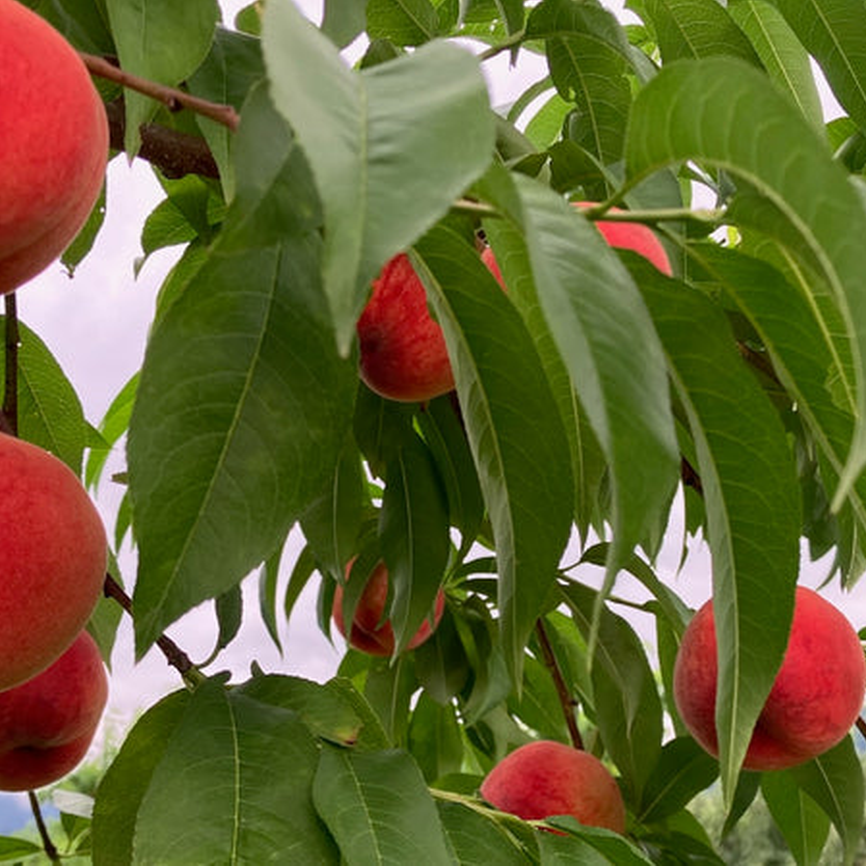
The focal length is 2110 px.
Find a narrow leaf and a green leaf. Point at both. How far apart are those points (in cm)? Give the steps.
Narrow leaf: at (506, 431), depth ≈ 56.6 cm
Green leaf: at (735, 504), depth ≈ 55.2 cm
Gap in the image plane ≈ 6.2 cm
Depth gap = 56.6 - 55.2 = 1.4 cm
Distance = sqrt(gap in the image plane^2 + depth gap^2) = sqrt(6.2^2 + 1.4^2) = 6.4 cm
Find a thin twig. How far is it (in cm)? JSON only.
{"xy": [162, 93], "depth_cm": 51.2}
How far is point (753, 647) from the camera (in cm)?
54.7
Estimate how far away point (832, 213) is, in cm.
43.4
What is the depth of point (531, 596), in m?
0.564
